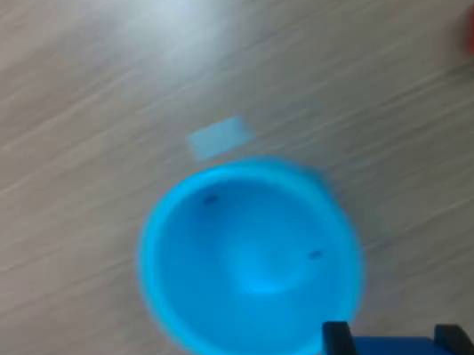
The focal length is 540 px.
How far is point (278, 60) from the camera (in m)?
0.30
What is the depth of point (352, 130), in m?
0.30
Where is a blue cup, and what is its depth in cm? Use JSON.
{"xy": [250, 254], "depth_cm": 31.8}
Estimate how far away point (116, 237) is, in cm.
32.7
